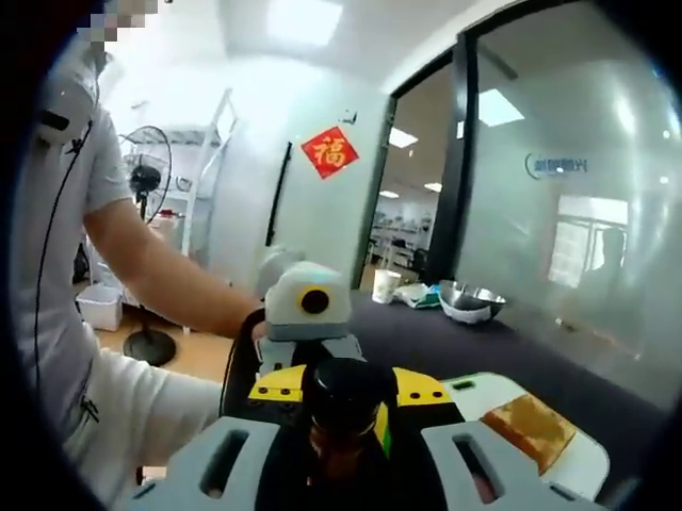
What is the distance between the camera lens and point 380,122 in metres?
1.663

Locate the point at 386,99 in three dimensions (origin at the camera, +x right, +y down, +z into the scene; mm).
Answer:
(299, -1467, 1624)

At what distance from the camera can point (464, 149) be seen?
794mm

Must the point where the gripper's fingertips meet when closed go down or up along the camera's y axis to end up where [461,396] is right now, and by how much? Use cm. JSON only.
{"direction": "down", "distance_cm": 12.0}

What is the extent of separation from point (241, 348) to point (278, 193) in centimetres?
151.9

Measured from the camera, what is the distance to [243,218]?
5.136 feet

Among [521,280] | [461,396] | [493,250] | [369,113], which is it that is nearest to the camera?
[461,396]

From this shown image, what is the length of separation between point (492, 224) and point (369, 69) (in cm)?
179.1

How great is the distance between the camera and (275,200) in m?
1.572

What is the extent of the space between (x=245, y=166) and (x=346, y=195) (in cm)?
84.5

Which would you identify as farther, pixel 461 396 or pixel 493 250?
pixel 493 250

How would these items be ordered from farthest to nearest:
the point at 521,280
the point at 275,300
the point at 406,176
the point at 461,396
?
the point at 406,176, the point at 521,280, the point at 461,396, the point at 275,300

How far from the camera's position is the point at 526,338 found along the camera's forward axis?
1.592 ft

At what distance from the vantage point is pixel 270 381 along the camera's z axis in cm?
8.4

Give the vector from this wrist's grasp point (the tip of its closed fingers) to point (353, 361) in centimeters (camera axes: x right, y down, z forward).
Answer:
(-1.1, -0.2, -1.3)

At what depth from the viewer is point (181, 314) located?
223mm

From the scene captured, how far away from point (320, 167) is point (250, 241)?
0.779 metres

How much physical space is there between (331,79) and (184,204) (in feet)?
5.205

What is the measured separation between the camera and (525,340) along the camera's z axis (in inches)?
18.37

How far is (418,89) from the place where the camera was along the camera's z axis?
1.344 m

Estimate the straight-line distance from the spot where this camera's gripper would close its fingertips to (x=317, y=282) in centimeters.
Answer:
7.1

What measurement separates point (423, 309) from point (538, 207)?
0.504m

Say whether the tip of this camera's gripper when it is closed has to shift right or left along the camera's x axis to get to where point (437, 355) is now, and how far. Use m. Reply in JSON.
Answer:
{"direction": "right", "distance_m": 0.137}

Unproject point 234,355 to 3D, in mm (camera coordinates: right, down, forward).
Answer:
(-148, 116, 237)

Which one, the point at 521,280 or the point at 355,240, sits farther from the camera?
the point at 355,240

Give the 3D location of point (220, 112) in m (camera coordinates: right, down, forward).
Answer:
(-0.886, -1.004, 1.057)
